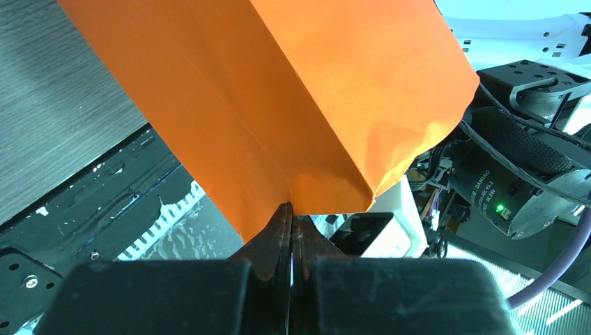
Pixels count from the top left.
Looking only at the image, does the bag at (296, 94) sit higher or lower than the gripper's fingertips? higher
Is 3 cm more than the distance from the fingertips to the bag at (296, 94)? no
